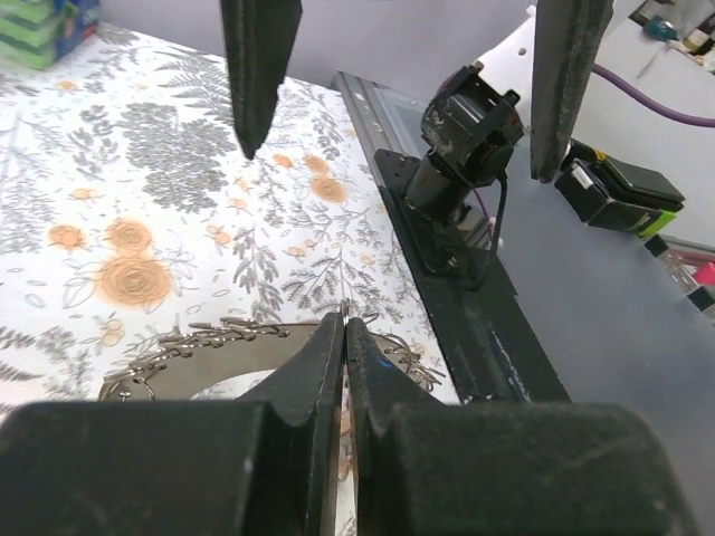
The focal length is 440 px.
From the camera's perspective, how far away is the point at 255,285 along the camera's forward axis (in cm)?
33.3

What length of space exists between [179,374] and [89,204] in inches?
6.01

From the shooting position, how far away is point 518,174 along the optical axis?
0.689m

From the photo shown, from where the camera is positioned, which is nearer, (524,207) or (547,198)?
(524,207)

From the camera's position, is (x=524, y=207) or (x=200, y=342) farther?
(x=524, y=207)

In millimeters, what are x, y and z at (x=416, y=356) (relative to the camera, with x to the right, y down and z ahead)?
(54, 68, 350)

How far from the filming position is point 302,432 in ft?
0.138

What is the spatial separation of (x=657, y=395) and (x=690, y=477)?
8.4cm

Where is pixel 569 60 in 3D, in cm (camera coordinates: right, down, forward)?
(5.3, -5.1, 10.4)

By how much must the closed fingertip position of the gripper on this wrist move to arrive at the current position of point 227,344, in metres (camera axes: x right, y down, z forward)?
(-0.079, 0.030, 0.140)

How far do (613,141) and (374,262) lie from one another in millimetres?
2382

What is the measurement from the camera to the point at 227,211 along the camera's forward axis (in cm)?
37.3

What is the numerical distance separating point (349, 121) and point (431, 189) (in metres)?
0.185

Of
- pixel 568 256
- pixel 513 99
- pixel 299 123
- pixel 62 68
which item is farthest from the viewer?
pixel 568 256

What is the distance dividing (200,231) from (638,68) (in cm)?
268.1

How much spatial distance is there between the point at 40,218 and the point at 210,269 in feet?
0.384

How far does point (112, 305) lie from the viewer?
0.276m

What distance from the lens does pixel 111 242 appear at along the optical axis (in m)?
0.306

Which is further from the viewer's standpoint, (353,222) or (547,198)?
(547,198)

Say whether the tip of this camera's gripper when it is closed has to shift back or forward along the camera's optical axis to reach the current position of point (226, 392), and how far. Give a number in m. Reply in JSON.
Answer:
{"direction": "forward", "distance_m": 0.120}

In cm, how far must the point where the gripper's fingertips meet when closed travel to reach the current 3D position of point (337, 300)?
20.7

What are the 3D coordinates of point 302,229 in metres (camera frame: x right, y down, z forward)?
(-0.042, -0.038, 0.396)

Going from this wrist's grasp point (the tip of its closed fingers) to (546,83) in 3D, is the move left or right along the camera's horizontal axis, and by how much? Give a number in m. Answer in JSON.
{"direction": "right", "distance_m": 0.054}

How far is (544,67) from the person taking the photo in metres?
0.120

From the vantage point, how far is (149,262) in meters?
0.307

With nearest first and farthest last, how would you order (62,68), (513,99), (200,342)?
(200,342) → (513,99) → (62,68)

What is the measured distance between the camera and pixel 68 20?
0.404 meters
